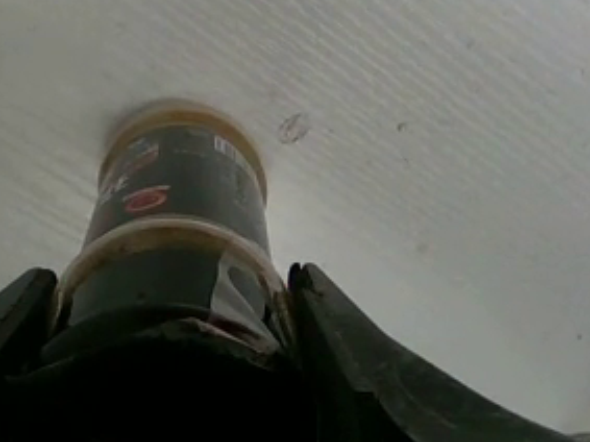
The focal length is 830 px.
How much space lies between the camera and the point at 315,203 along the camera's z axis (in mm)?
210

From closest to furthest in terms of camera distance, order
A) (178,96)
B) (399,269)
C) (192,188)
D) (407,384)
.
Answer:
1. (407,384)
2. (192,188)
3. (178,96)
4. (399,269)

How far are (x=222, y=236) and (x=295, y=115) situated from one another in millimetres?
76

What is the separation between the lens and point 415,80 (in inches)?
7.90

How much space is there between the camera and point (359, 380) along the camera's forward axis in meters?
0.093

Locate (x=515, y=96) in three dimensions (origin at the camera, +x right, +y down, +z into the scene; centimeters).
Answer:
(5.3, -3.0, 20.5)

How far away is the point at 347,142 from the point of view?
0.205 m

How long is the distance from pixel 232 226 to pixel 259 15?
0.071m

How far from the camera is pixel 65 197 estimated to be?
0.203 meters

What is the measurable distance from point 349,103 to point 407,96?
0.014 m

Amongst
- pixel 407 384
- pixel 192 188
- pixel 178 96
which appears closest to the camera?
pixel 407 384

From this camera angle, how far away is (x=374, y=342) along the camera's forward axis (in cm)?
10.6

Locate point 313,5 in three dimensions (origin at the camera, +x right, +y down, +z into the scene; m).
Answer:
(0.004, -0.050, 0.191)

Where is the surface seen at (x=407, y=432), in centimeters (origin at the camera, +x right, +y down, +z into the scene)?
(1.0, 1.9, 7.7)

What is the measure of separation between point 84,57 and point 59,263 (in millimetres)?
55

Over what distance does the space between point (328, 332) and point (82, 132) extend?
0.110 metres

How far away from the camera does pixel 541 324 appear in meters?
0.230

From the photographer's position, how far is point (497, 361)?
23.3cm

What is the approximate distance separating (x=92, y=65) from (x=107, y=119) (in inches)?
0.54

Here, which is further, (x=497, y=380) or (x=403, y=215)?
(x=497, y=380)

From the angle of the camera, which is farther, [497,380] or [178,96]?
[497,380]

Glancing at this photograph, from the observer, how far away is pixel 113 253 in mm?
124

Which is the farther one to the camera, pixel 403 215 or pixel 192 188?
pixel 403 215
